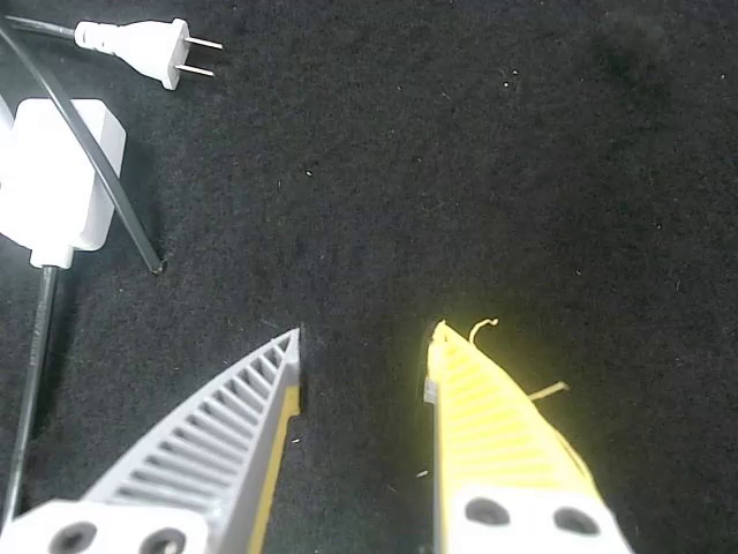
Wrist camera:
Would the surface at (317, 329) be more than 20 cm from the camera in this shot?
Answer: No.
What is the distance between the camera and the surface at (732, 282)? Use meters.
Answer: 0.180 m.
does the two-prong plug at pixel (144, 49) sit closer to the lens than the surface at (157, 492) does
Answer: No.
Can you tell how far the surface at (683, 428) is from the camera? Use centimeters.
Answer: 16.5 cm.
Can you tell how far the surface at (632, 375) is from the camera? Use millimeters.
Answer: 170 mm.
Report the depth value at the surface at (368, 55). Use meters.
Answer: 0.206 m.
